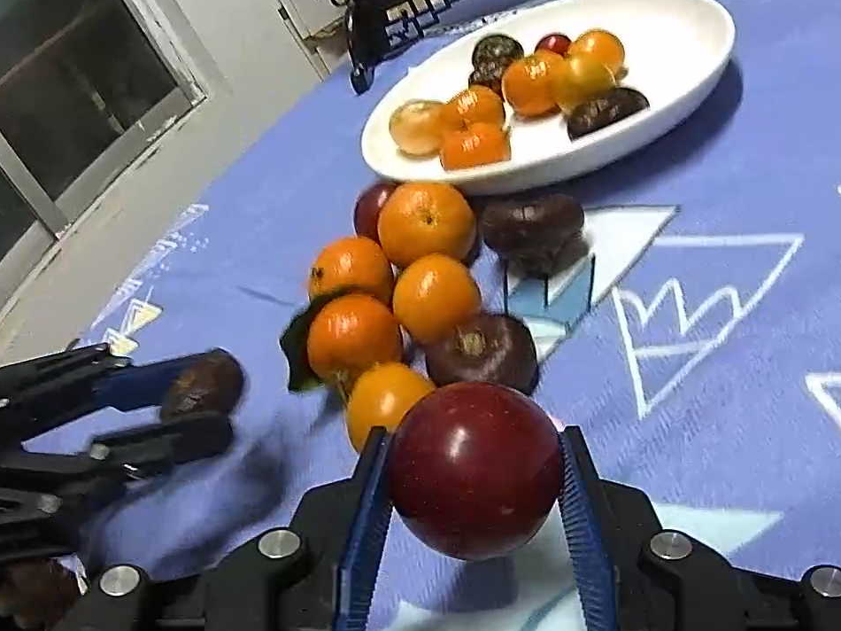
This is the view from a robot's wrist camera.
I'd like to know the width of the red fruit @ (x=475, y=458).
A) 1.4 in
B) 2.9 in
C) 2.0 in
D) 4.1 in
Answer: A) 1.4 in
